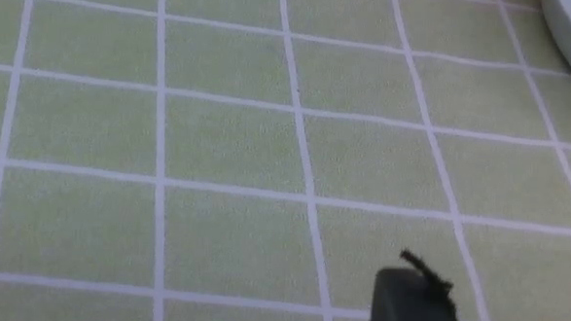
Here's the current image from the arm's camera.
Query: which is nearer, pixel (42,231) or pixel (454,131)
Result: pixel (42,231)
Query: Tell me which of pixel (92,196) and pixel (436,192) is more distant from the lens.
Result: pixel (436,192)
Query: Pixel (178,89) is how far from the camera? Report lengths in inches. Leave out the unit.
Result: 11.4
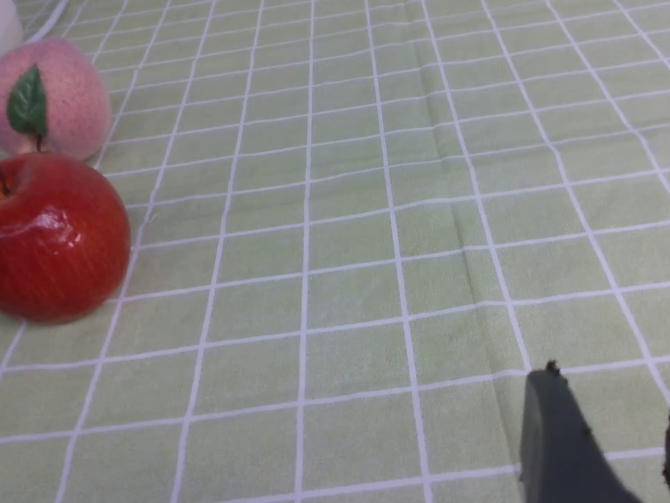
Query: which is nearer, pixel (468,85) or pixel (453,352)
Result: pixel (453,352)
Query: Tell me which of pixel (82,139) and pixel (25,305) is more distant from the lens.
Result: pixel (82,139)
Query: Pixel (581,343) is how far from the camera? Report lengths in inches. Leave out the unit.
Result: 10.2
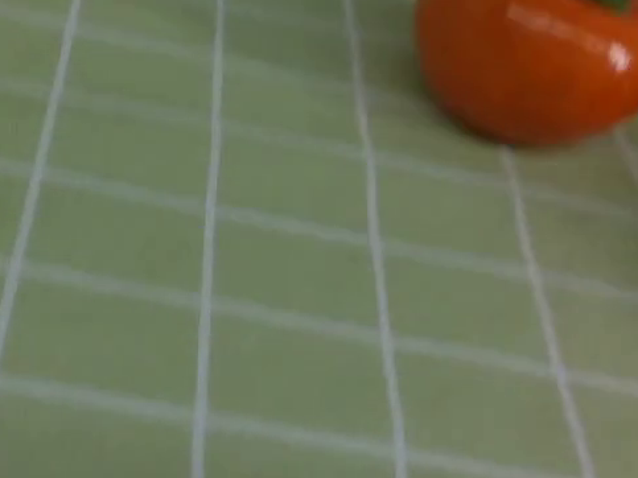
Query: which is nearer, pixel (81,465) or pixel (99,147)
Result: pixel (81,465)
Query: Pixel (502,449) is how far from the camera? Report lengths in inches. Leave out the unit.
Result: 11.2
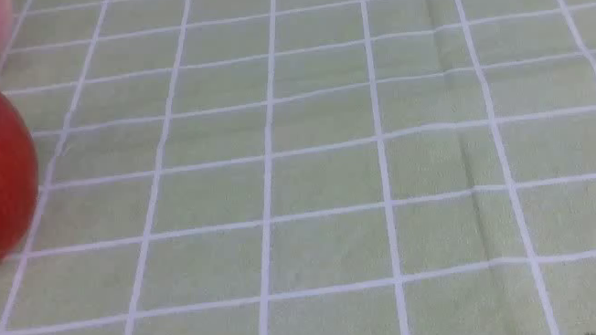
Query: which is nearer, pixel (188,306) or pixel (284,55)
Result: pixel (188,306)
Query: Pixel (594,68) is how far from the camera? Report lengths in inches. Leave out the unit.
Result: 13.9
